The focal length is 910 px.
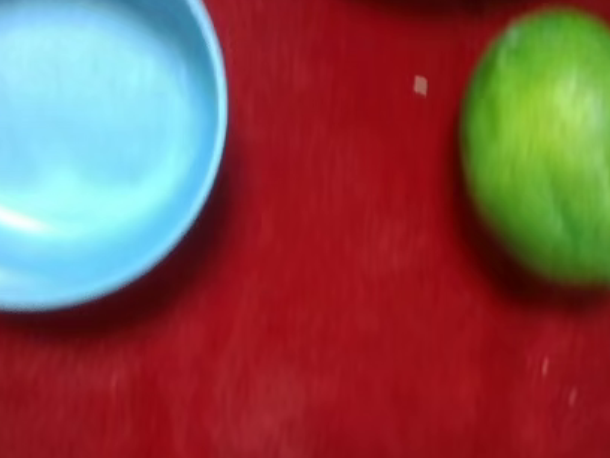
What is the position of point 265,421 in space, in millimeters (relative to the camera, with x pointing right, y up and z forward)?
(-14, -68, 321)

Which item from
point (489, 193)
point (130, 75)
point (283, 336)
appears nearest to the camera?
point (489, 193)

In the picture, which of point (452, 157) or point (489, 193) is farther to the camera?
point (452, 157)

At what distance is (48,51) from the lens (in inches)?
11.51

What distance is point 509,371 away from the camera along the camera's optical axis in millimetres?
323

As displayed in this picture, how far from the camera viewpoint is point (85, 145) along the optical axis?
0.298 meters

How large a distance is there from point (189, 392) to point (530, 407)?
0.397 ft

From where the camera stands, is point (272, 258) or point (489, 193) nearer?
point (489, 193)

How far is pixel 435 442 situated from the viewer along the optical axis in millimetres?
326

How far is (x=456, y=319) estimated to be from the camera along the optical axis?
0.319 metres

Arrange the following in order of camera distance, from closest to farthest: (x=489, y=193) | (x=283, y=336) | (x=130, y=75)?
1. (x=489, y=193)
2. (x=130, y=75)
3. (x=283, y=336)

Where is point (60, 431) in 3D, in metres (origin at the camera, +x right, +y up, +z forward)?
(-0.086, -0.071, 0.316)

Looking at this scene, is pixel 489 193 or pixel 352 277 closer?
pixel 489 193

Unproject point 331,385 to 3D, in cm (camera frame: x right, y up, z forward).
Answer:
(0.9, -5.5, 32.0)

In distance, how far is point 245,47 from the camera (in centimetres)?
29.8

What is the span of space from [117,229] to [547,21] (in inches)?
5.79

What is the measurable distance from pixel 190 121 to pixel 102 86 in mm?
31

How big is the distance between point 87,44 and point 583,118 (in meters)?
0.153

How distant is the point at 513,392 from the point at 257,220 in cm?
11.0

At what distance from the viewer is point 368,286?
31.5 cm

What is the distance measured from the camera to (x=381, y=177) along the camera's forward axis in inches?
12.14

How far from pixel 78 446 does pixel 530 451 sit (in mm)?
161

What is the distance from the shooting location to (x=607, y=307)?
0.322 metres
